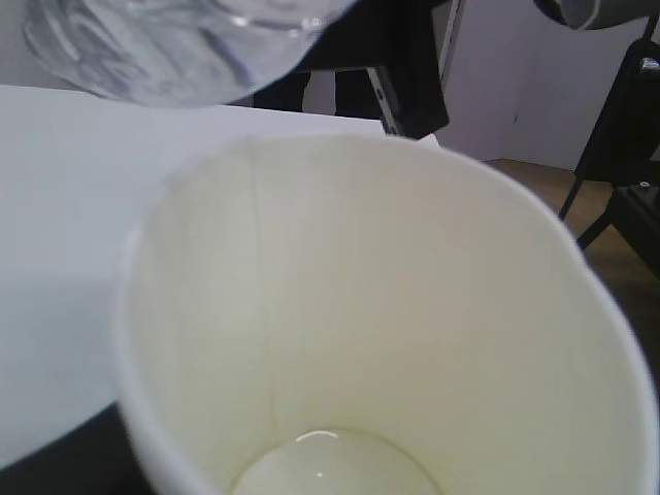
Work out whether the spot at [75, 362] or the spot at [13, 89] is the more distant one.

Farther: the spot at [13, 89]

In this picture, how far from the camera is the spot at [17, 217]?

I'd estimate 339 millimetres.

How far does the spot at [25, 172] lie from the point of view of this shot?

Depth: 387 millimetres.

